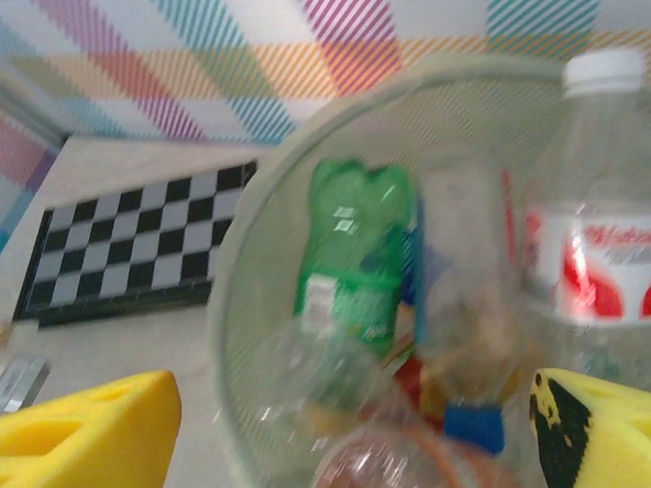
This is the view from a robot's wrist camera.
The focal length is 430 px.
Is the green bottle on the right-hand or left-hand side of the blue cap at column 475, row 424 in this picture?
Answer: left
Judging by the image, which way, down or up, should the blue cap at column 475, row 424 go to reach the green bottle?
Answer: up
